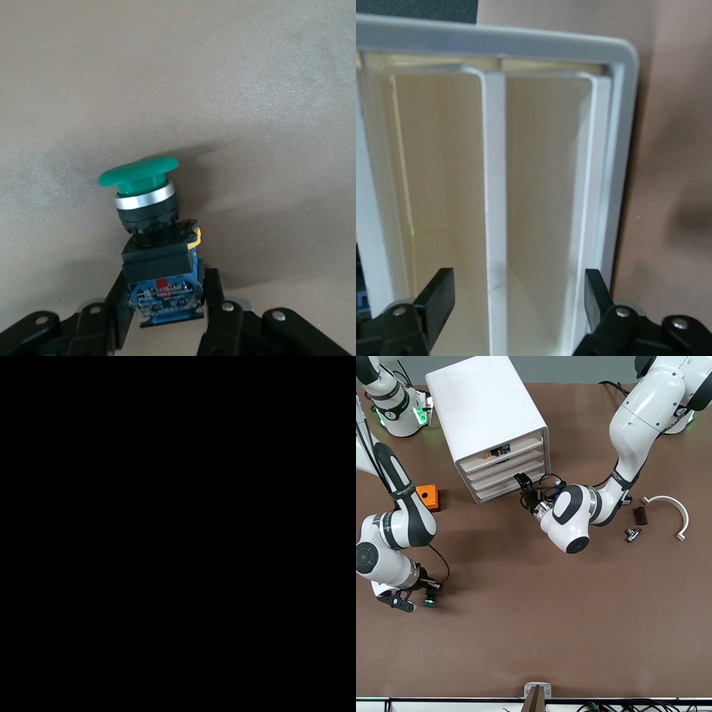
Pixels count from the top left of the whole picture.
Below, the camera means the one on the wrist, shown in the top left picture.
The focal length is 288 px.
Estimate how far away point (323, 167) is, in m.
0.147
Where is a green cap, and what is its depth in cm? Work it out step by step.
Position in the image: (140, 174)
Endpoints: (113, 185), (178, 166)
Size in the image = sqrt((178 - 113)^2 + (185 - 166)^2) = 68 px
True size ≈ 3.0 cm
Distance = focal length * true size / size in the image = 288 * 3.0 / 68 = 12.7 cm
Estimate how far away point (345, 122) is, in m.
0.142
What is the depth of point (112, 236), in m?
0.168
